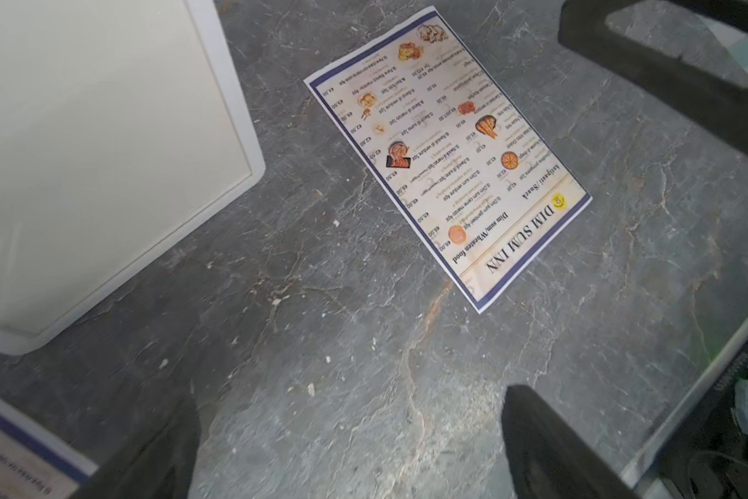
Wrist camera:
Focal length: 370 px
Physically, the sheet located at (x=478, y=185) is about 20.9 cm in length.
